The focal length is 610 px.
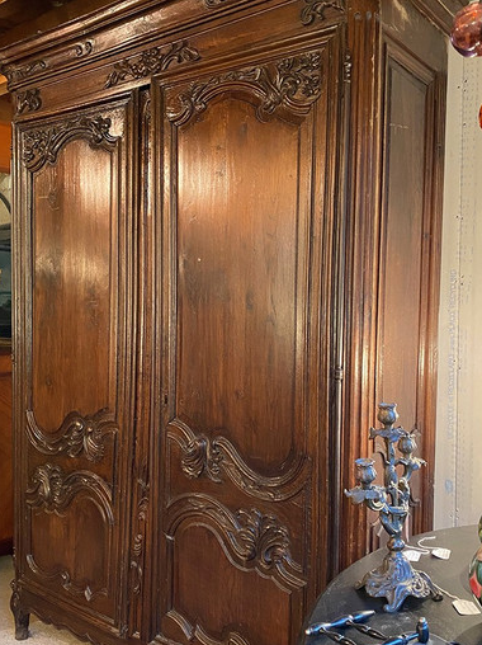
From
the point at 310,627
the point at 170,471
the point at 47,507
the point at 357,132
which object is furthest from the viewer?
the point at 47,507

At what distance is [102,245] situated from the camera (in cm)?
218

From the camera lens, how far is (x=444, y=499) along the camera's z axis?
2.02 metres

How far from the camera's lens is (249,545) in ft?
5.83

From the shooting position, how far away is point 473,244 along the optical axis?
197 cm

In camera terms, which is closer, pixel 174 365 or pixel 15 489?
pixel 174 365

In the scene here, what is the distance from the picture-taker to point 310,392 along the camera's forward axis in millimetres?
1663

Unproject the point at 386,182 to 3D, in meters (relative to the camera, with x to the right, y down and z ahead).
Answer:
(0.39, -0.38, 1.66)

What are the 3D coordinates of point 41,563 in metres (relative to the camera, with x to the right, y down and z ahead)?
(-0.79, 0.95, 2.40)

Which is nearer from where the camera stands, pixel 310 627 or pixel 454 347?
pixel 310 627

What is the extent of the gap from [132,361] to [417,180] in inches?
42.5

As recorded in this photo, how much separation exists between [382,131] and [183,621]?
1599mm

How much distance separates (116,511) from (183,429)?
45cm

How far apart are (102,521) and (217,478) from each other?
59 centimetres

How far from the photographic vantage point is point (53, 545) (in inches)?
92.5

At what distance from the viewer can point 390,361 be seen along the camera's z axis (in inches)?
67.9

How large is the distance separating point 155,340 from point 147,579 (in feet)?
2.62

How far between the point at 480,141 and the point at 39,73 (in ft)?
5.28

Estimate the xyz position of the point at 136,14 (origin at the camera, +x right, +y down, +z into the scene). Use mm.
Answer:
(-336, -990, 2014)

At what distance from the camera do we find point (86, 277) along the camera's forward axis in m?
2.22

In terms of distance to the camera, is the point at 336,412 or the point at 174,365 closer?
the point at 336,412

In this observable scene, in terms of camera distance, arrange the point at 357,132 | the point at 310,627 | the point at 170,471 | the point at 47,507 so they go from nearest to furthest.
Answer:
the point at 310,627 < the point at 357,132 < the point at 170,471 < the point at 47,507

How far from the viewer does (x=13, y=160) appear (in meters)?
2.48
